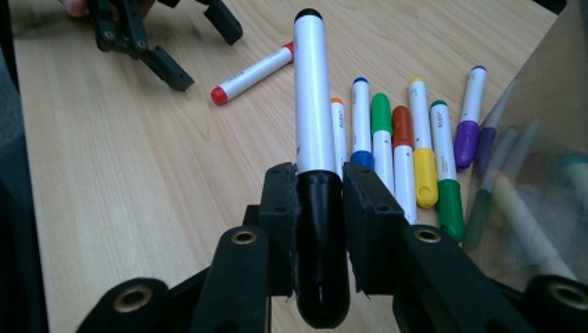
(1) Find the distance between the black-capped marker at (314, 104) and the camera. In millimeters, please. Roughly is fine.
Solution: ~115 mm
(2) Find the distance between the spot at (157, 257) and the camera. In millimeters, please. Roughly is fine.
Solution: ~193 mm
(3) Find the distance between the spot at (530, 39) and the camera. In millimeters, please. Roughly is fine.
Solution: ~358 mm
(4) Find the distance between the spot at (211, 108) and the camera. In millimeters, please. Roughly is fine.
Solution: ~264 mm
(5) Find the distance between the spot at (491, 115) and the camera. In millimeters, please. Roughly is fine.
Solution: ~244 mm
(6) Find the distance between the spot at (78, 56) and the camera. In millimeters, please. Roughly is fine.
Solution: ~289 mm
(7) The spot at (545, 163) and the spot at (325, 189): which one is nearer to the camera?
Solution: the spot at (325, 189)
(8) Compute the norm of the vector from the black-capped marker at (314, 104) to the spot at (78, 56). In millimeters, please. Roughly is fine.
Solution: ~290 mm
